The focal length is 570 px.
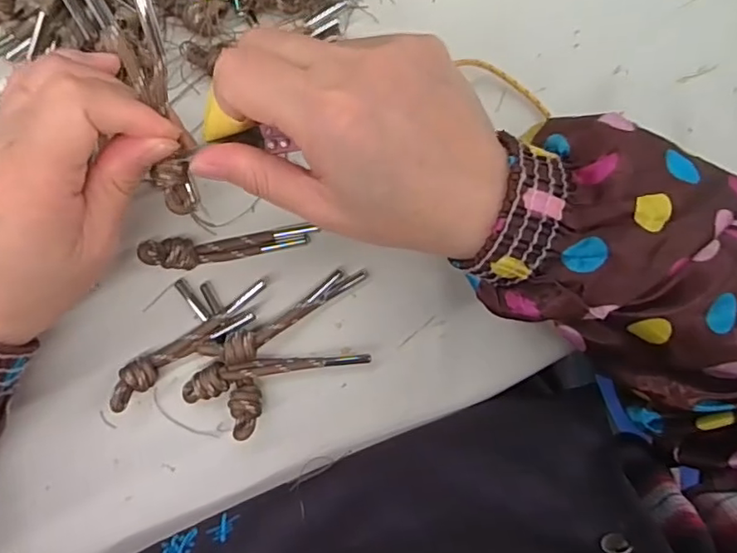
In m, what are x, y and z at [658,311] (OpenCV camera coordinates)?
(0.120, 0.015, 0.236)

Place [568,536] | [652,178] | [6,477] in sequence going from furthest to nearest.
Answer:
[6,477], [568,536], [652,178]

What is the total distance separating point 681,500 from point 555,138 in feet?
0.562

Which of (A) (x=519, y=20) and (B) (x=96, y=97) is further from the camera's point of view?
(A) (x=519, y=20)

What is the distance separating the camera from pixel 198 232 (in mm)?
294

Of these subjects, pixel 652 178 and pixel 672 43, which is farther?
pixel 672 43

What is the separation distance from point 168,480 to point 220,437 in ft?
0.110

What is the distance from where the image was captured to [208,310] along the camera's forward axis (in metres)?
0.292

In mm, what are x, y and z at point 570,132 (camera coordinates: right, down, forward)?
(86, -61, 241)

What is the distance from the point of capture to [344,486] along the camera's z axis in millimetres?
272

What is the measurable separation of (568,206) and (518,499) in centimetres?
13.6

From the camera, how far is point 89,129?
0.191 meters

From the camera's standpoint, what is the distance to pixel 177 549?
0.265 m

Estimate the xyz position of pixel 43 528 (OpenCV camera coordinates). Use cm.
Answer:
(-16.4, 12.7, 28.7)

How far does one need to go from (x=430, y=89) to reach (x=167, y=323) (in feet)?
0.585

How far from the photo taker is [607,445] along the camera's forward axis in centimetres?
27.2

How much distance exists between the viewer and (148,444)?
0.960 ft

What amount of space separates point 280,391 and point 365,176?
0.493ft

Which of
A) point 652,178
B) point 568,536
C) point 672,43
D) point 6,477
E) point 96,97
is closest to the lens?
point 96,97

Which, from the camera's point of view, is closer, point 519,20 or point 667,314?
point 667,314

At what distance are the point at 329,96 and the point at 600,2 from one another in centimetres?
21.7

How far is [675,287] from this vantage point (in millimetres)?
238

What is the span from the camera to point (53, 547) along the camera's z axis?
0.288m
